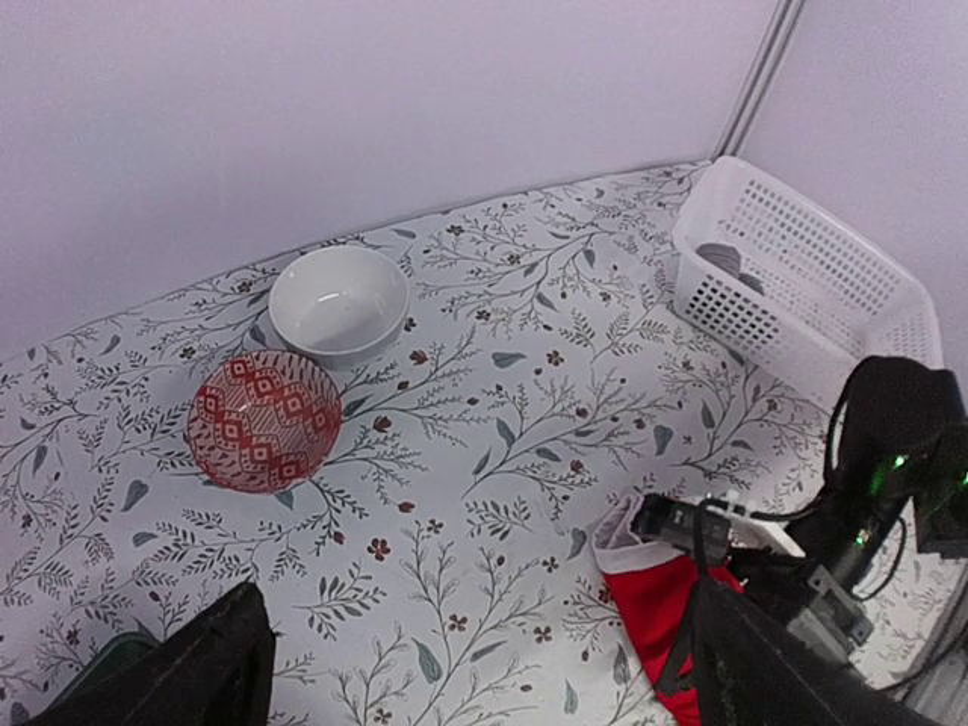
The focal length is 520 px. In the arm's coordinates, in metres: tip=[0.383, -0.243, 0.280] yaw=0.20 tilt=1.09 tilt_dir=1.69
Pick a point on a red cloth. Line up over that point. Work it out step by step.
Red cloth: at (651, 596)
Spot straight below the gripper: (423, 665)
Gap right in the picture ~ 0.168 m
Gap up in the picture ~ 0.047 m
Picture right, in the arm's axes = (cos(yaw), sin(yaw)) = (cos(0.20), sin(0.20)) = (0.980, 0.199)
Picture up, in the arm's axes = (-sin(yaw), cos(yaw)) = (-0.199, 0.980)
Move = gap right * picture right + gap up * picture up = 0.168 * (0.980, 0.199) + 0.047 * (-0.199, 0.980) = (0.155, 0.079) m
New position = tip + move = (0.383, -0.243) + (0.155, 0.079) = (0.538, -0.164) m
Distance to move = sqrt(0.155**2 + 0.079**2) = 0.174 m
Lined up to begin with (within 0.02 m)? 0.174 >= 0.02, so no
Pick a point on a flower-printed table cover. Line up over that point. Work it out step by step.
Flower-printed table cover: at (428, 578)
Spot straight below the gripper: (423, 665)
Gap right in the picture ~ 0.002 m
Gap up in the picture ~ 0.065 m
Picture right, in the arm's axes = (cos(yaw), sin(yaw)) = (cos(0.20), sin(0.20)) = (0.980, 0.199)
Picture up, in the arm's axes = (-sin(yaw), cos(yaw)) = (-0.199, 0.980)
Move = gap right * picture right + gap up * picture up = 0.002 * (0.980, 0.199) + 0.065 * (-0.199, 0.980) = (-0.011, 0.064) m
New position = tip + move = (0.383, -0.243) + (-0.011, 0.064) = (0.372, -0.179) m
Distance to move = sqrt((-0.011)**2 + 0.064**2) = 0.065 m
Lined up to begin with (within 0.02 m)? 0.065 >= 0.02, so no
